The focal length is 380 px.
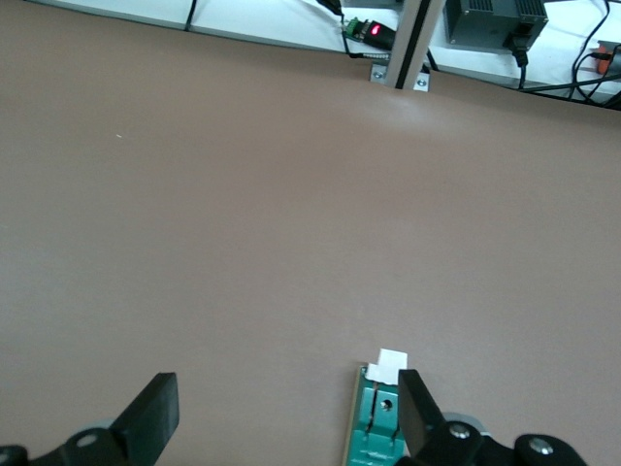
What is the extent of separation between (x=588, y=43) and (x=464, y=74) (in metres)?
0.209

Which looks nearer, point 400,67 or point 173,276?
point 173,276

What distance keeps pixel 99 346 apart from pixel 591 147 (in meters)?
0.600

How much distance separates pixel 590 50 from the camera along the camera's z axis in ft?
1.770

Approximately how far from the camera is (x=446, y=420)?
11.1 centimetres

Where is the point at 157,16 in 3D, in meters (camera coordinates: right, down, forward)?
(-0.225, -0.319, 0.538)

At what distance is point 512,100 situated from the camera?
0.492 metres

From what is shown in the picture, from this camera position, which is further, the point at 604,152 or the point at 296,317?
the point at 604,152

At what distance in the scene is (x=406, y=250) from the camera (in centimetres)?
39.9

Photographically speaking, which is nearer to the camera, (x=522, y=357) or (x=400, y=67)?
(x=522, y=357)

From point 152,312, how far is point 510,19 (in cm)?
56.5

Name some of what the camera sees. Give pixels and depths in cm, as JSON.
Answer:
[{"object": "switch", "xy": [377, 413], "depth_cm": 29.2}]

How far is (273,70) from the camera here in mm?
496

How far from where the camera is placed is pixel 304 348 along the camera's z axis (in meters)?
0.354

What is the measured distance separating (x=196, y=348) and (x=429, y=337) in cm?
22.2

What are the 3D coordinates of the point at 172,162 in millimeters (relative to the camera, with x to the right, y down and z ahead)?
(-163, -86, 433)

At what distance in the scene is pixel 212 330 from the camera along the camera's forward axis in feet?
1.174

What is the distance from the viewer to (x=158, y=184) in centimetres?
42.0
